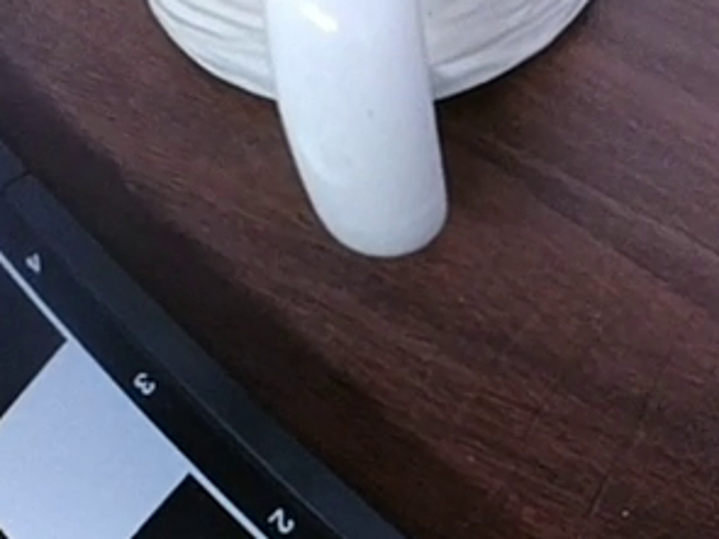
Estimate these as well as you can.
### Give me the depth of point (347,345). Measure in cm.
14.5

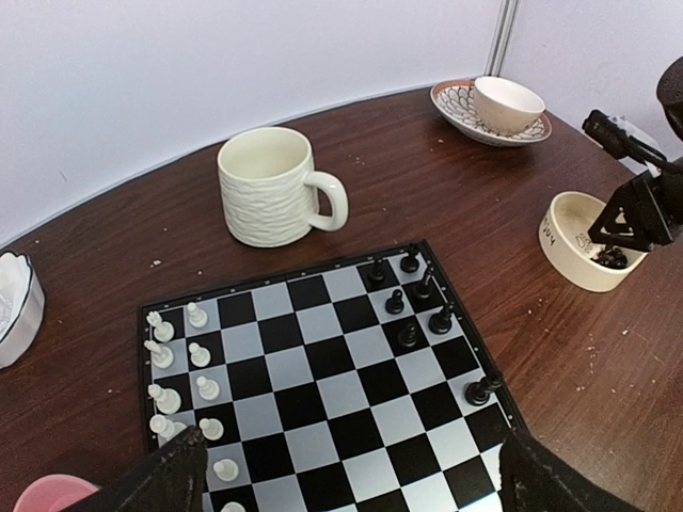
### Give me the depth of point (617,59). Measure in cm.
47.4

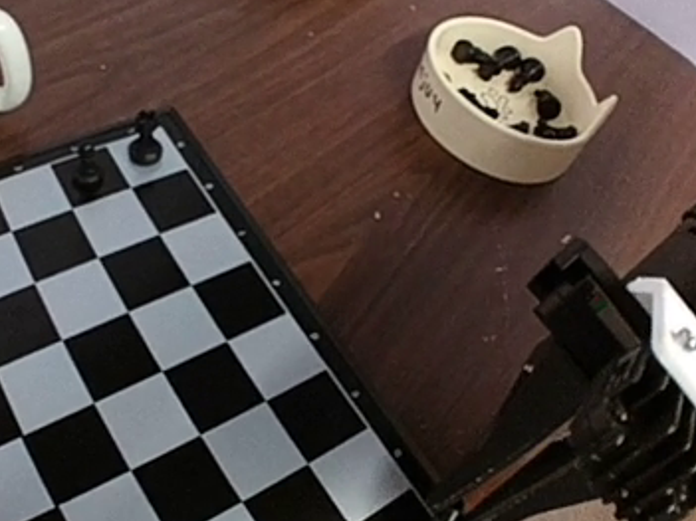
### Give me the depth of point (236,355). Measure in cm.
28.0

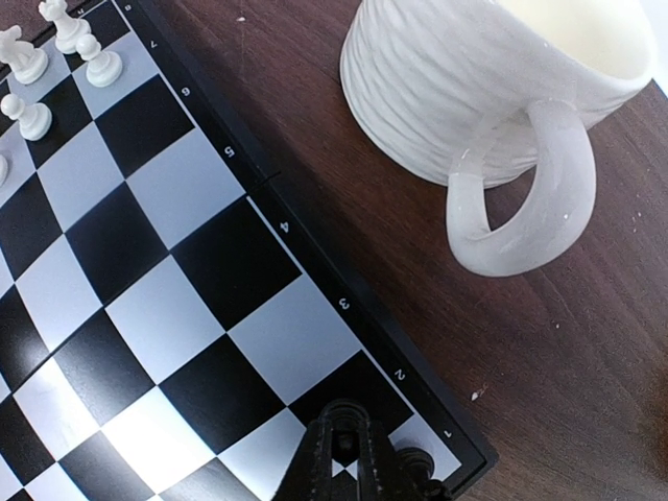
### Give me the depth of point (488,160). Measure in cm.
11.0

